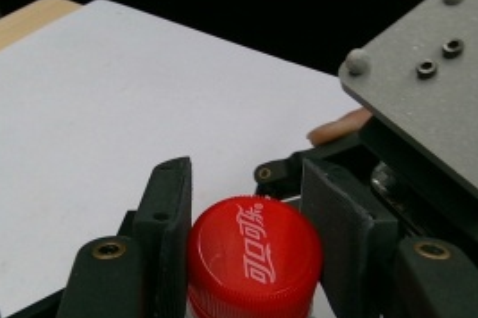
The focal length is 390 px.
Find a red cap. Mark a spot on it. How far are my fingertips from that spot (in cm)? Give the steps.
Where the fingertips would meet: pixel (255, 194), depth ≈ 11.2 cm
Red cap: pixel (255, 256), depth ≈ 9.1 cm
Ahead = object depth - fingertip depth = 9.1 - 11.2 = -2.1 cm
Right of the fingertips ≈ -0.2 cm
Down from the fingertips ≈ 1.4 cm
Straight-line distance = sqrt(ahead^2 + right^2 + down^2) = sqrt((-2.1)^2 + (-0.2)^2 + 1.4^2) = 2.5 cm
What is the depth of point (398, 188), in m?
0.142
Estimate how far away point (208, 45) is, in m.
0.499
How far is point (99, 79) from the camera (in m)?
0.434
